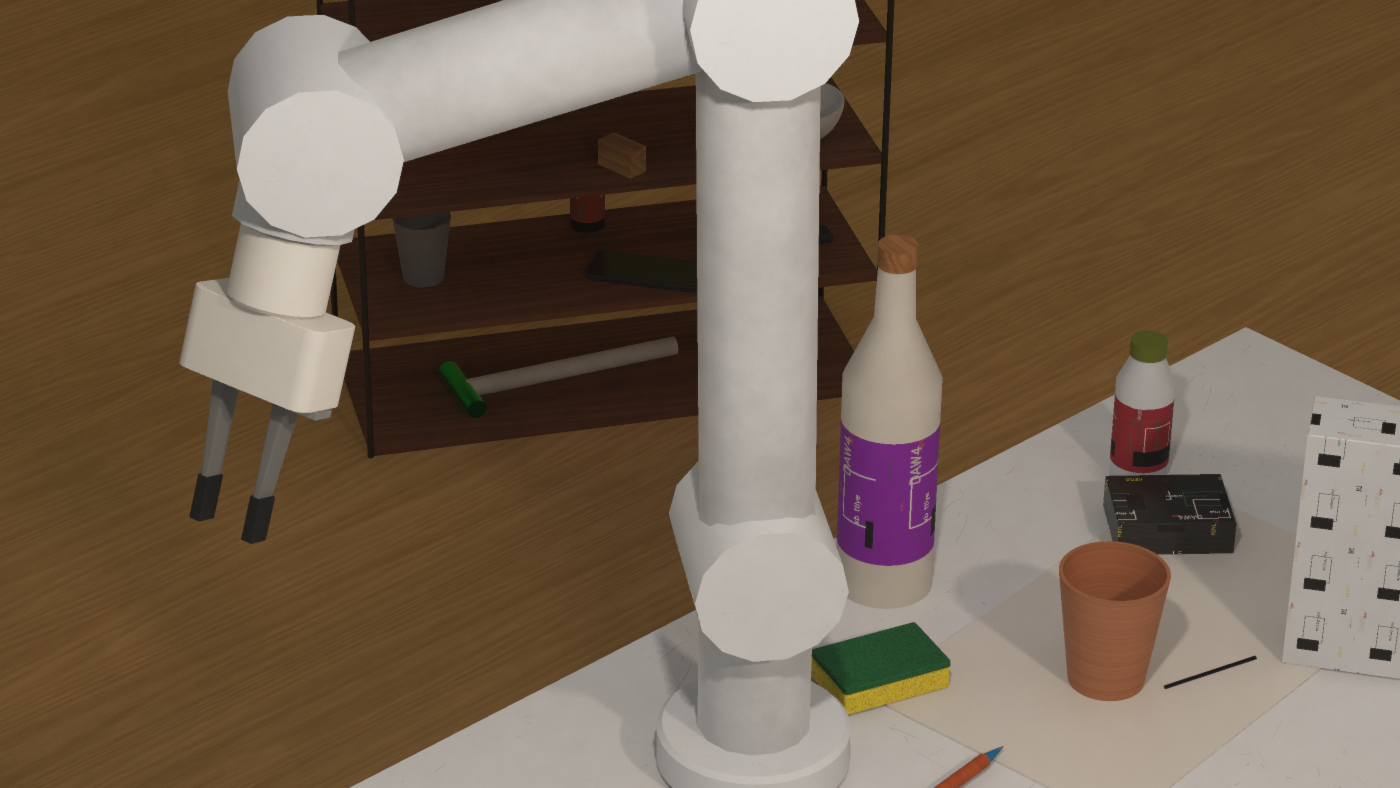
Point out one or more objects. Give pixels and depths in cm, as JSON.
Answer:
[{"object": "cup", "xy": [1111, 616], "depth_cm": 263.6}]

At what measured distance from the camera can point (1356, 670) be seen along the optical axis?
2720 mm

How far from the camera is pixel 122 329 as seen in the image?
4.915 m

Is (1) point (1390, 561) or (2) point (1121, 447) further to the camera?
(2) point (1121, 447)

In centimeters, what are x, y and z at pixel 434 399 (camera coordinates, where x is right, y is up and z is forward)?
(-35.0, -0.7, 474.7)

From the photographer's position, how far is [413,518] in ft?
14.809

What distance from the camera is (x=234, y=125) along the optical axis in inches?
92.94

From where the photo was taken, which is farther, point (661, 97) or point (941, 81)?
point (941, 81)

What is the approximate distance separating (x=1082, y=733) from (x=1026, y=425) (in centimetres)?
208.5

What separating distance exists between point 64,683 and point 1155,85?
2.176 m

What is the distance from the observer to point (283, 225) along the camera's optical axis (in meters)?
2.347

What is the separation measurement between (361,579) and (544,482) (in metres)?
0.312

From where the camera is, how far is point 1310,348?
490.2 centimetres

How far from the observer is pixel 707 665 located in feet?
8.375

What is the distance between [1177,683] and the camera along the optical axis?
2704 mm

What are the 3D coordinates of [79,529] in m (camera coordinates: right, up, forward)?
(-0.774, -0.169, 4.485)

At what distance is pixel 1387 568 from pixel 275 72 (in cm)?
91.7

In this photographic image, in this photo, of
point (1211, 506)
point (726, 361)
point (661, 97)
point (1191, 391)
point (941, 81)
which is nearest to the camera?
point (726, 361)
